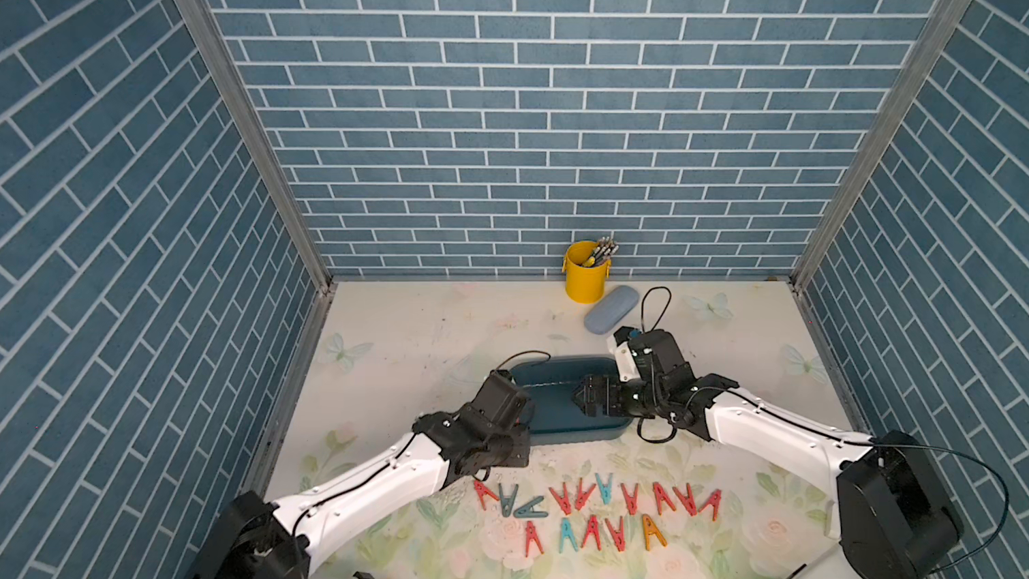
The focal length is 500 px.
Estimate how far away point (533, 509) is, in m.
0.872
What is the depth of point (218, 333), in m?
0.866
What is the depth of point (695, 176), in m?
1.054
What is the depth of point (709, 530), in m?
0.856
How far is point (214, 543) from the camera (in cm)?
43.3
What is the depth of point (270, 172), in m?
1.010
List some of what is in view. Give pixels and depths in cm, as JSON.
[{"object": "orange clothespin in box", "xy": [648, 524], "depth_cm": 85.1}, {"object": "yellow metal bucket", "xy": [585, 284], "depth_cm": 116.0}, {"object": "pens in bucket", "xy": [606, 247], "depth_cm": 105.9}]
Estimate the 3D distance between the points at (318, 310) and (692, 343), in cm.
88.8
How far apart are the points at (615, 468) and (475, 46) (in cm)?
78.3
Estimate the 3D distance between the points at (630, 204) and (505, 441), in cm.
62.4
